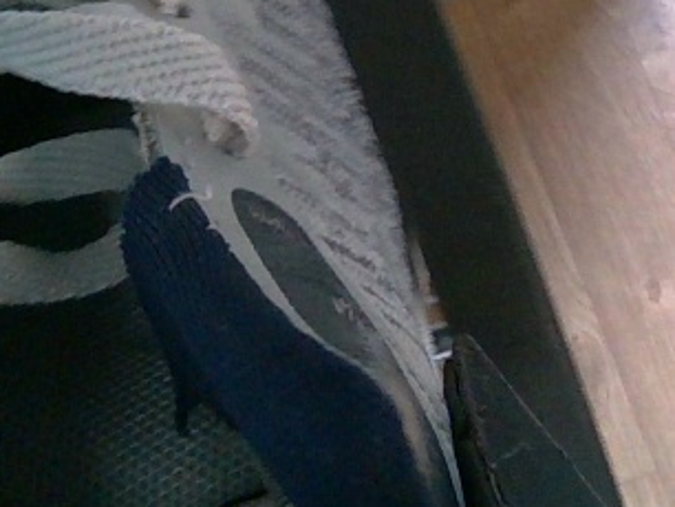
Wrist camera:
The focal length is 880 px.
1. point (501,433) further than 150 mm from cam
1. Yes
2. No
2.
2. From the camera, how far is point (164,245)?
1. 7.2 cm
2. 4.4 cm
1.
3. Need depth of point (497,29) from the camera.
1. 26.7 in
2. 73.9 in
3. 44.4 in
1.
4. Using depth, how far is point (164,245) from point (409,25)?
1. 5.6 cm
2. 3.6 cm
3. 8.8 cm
3.
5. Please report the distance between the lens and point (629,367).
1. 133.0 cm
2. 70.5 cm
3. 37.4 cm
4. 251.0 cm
2.
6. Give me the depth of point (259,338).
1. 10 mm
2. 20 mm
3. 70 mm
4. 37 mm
3.
